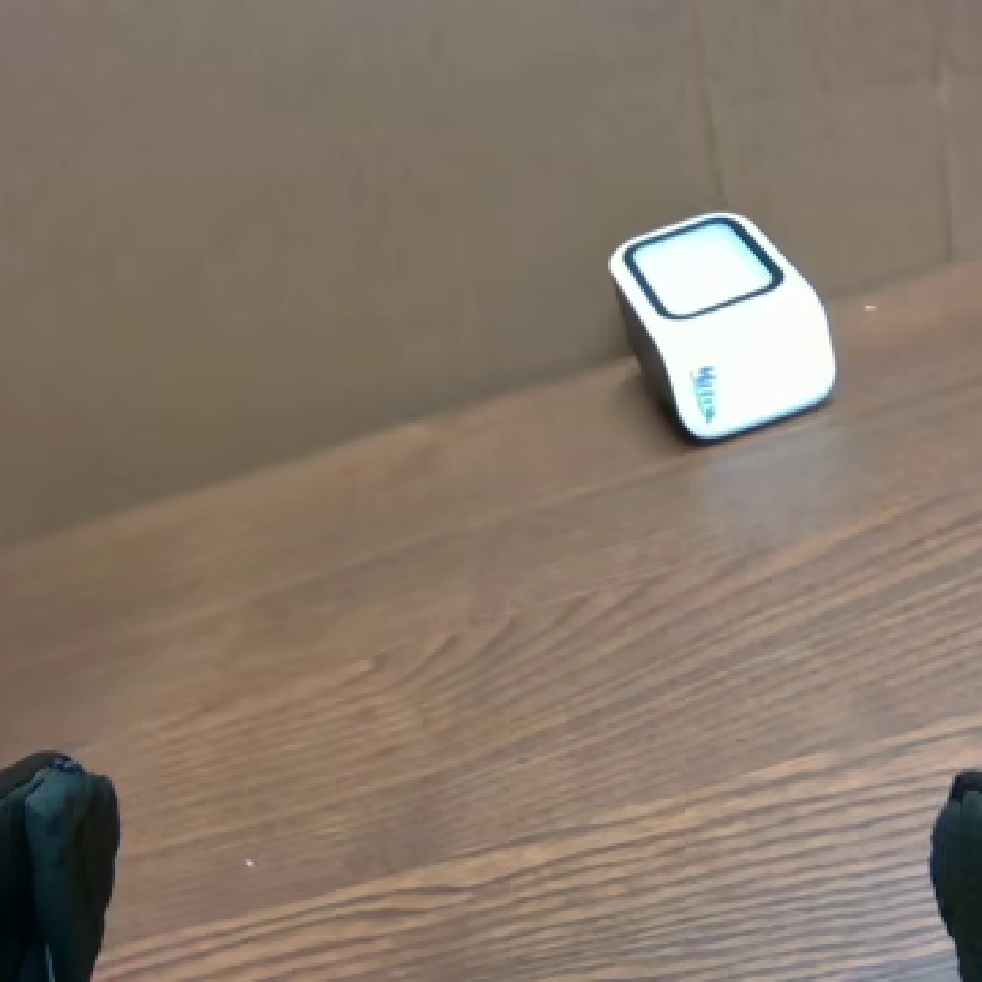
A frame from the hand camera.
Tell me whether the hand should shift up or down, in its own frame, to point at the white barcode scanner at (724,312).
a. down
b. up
a
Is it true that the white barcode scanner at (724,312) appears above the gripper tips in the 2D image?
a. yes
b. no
a
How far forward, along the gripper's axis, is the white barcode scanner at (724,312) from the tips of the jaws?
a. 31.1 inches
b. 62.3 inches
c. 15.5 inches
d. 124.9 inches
c
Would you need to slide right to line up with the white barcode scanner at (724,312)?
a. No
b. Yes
b
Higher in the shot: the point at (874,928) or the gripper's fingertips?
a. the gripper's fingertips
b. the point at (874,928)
a
